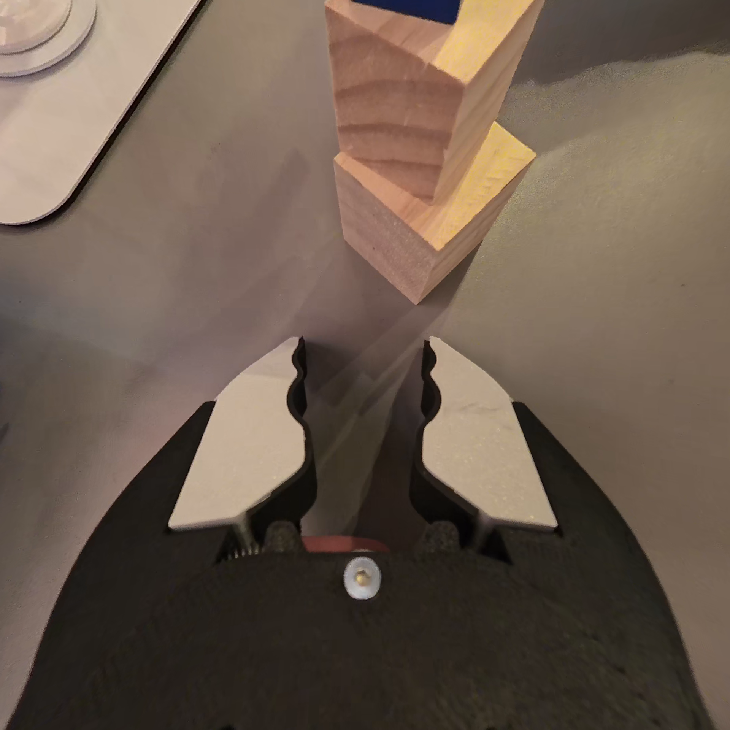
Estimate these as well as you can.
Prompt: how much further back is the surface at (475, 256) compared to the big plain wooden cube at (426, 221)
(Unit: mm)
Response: 53

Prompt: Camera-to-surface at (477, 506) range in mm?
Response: 63

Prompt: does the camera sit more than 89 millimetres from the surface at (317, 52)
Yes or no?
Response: yes

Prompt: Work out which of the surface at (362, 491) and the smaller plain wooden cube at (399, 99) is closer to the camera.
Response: smaller plain wooden cube at (399, 99)

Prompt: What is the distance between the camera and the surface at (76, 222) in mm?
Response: 159

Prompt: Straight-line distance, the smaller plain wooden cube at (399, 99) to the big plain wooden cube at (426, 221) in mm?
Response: 34

